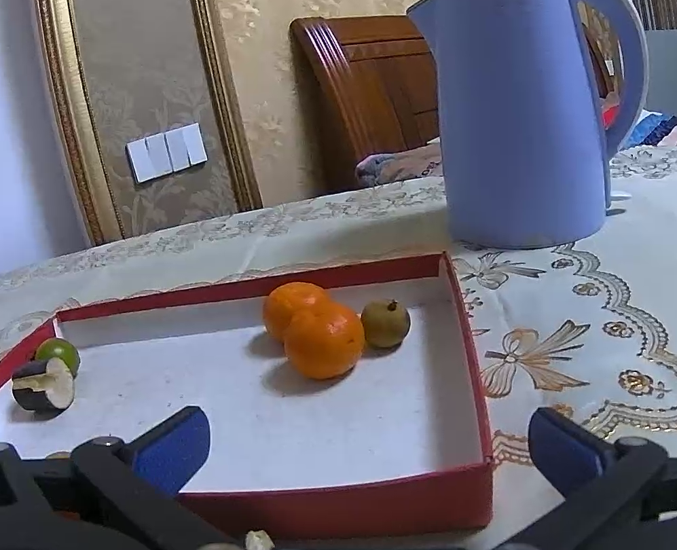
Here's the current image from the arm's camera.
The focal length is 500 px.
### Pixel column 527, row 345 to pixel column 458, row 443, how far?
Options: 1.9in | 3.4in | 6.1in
3.4in

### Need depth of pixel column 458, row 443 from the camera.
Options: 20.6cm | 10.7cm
20.6cm

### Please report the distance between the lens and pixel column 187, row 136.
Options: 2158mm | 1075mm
1075mm

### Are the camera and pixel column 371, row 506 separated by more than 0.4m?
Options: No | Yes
No

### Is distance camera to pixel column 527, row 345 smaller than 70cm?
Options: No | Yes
Yes

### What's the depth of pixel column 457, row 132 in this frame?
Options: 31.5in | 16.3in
16.3in

